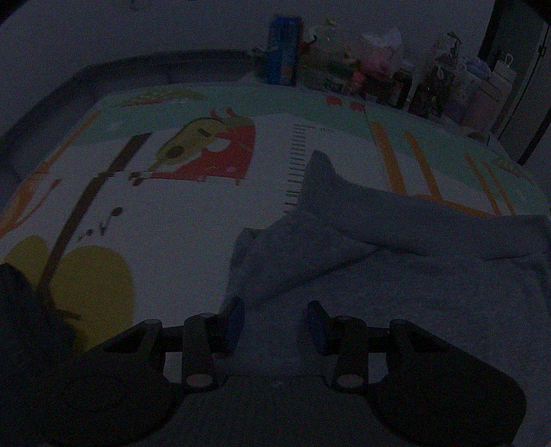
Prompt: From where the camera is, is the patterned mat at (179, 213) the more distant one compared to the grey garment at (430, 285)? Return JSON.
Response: {"value": true}

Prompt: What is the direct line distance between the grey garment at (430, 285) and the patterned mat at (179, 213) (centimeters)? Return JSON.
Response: {"value_cm": 23.9}

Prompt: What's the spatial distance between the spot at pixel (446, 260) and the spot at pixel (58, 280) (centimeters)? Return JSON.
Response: {"value_cm": 37.1}

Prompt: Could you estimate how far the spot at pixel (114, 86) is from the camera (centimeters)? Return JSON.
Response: {"value_cm": 111.2}

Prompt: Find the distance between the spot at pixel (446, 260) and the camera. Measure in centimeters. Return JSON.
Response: {"value_cm": 19.3}

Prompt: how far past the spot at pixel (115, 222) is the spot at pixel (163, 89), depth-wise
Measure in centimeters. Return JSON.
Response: {"value_cm": 20.8}

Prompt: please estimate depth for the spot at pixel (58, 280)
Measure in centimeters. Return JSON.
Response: {"value_cm": 18.7}

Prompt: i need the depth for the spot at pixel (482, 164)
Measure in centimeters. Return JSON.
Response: {"value_cm": 39.0}

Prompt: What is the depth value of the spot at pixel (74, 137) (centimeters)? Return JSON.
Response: {"value_cm": 34.6}

